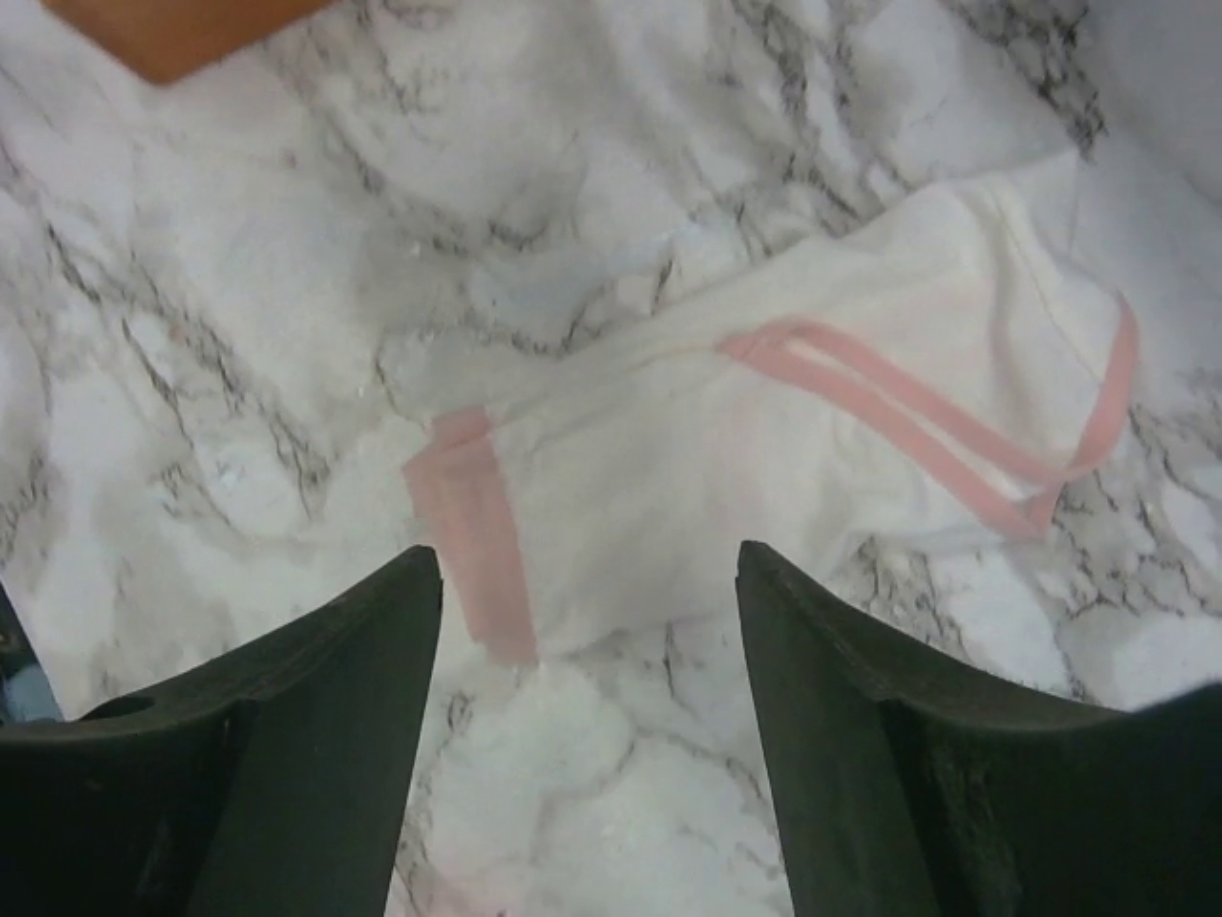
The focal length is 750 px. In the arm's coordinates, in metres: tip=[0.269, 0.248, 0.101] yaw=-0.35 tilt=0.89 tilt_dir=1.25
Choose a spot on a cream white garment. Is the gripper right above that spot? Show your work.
Cream white garment: at (905, 381)
Going straight down, the gripper lands at: (606, 530)
Error right in the picture ≈ 0.092 m
Error up in the picture ≈ 0.045 m
Picture right, in the arm's axes = (cos(yaw), sin(yaw)) = (cos(-0.35), sin(-0.35)) = (0.939, -0.343)
Picture up, in the arm's axes = (-sin(yaw), cos(yaw)) = (0.343, 0.939)
Move = error right × picture right + error up × picture up = 0.092 × (0.939, -0.343) + 0.045 × (0.343, 0.939) = (0.102, 0.011) m
New position = tip + move = (0.269, 0.248) + (0.102, 0.011) = (0.371, 0.259) m
Distance to move = √(0.102² + 0.011²) = 0.103 m
Lined up (within 0.02 m)? 0.103 ≥ 0.02, so no
